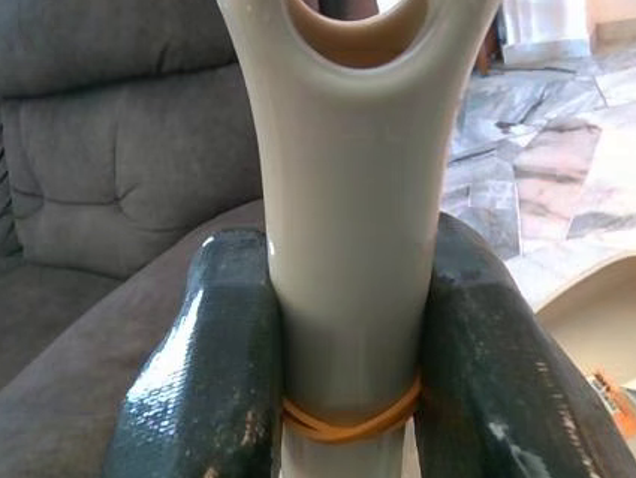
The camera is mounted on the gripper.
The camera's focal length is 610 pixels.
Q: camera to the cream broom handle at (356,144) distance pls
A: It's about 6 cm away.
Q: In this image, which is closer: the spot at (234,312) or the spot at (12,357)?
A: The spot at (234,312) is nearer the lens.
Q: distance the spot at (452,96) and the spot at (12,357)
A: That's roughly 92 cm.
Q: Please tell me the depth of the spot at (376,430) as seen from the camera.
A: About 8 cm from the camera.
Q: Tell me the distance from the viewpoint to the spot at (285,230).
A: Its depth is about 7 cm.
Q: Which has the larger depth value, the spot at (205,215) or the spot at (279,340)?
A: The farther one is the spot at (205,215).
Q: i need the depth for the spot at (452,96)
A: Approximately 6 cm.
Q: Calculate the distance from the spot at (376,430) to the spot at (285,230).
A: I'd say 3 cm.
